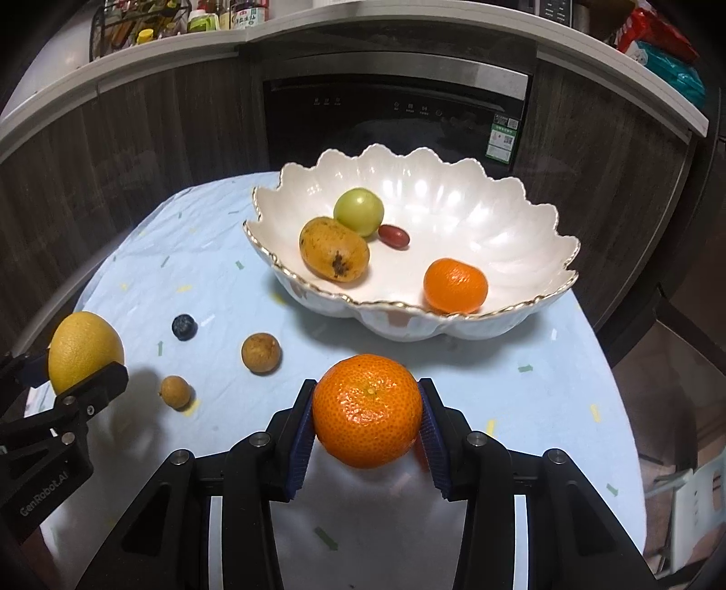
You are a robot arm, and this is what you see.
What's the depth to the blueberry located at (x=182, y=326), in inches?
approx. 7.2 inches
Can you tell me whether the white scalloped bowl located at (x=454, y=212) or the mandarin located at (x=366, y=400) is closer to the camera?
the mandarin
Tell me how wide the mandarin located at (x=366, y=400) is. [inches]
approx. 1.6 inches
